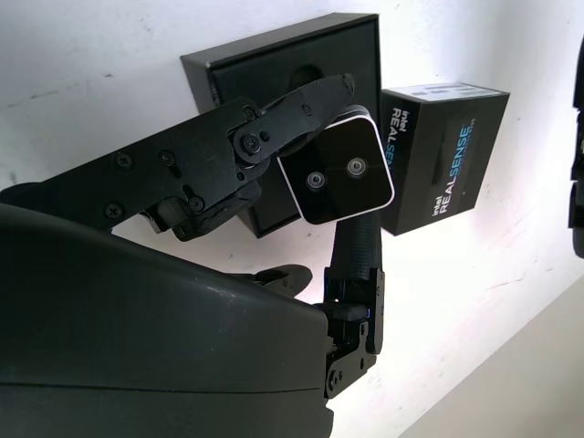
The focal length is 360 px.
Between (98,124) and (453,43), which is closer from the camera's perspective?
(98,124)

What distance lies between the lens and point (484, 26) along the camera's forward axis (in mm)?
255

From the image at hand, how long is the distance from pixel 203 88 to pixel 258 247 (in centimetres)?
11.3

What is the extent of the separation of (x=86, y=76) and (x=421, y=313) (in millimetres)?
377

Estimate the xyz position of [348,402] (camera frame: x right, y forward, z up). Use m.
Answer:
(0.055, 0.403, -0.207)

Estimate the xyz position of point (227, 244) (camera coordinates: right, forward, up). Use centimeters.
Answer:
(-4.4, 21.9, -1.5)

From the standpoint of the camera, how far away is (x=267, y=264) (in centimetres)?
24.4

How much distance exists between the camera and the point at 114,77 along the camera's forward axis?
0.150m

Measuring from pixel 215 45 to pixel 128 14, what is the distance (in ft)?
0.124

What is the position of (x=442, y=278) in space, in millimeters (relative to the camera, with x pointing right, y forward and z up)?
(156, 393, -64)

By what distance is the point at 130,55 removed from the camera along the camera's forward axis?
150 mm

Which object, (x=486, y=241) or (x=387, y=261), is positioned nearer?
(x=387, y=261)

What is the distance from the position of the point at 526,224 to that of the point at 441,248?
0.167 m

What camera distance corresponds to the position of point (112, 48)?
0.146 m

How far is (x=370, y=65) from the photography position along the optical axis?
0.542 ft

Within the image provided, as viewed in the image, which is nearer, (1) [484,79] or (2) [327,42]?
(2) [327,42]

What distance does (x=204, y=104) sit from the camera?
0.157 m

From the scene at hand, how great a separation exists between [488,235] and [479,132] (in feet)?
0.675

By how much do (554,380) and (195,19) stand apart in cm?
75.4

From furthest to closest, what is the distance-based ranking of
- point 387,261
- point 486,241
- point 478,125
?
point 486,241 > point 387,261 > point 478,125

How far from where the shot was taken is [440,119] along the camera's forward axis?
0.215 metres

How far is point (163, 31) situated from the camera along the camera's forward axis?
0.153m

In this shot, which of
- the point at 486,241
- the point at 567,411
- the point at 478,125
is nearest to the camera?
the point at 478,125
